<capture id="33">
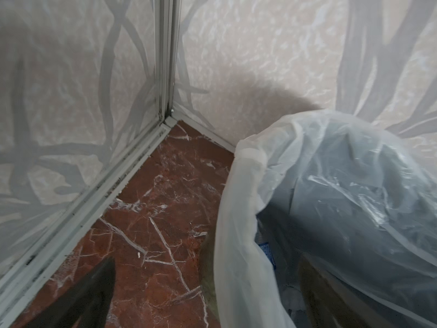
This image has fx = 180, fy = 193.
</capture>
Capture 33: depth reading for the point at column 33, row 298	254 millimeters
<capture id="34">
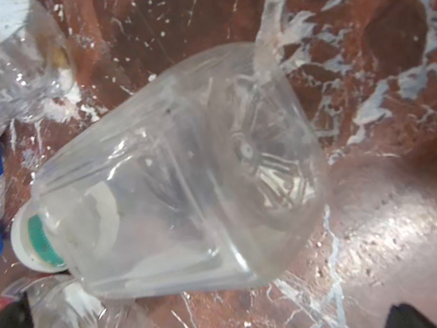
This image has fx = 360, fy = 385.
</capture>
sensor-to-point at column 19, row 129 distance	219 millimeters
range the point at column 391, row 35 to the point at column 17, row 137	214 millimeters
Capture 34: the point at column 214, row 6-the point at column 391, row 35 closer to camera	the point at column 391, row 35
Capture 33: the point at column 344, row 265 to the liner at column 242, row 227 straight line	258 millimeters
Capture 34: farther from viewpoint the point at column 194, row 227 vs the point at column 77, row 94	the point at column 77, row 94
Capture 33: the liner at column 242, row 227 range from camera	115 millimeters
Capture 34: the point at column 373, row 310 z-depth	154 millimeters
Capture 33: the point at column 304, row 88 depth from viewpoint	330 millimeters
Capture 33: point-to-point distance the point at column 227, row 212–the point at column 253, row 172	34 millimeters
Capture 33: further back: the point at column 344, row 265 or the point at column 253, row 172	the point at column 344, row 265
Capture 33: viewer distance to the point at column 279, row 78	336 millimeters
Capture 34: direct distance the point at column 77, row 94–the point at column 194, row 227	127 millimeters
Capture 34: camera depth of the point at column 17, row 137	223 millimeters
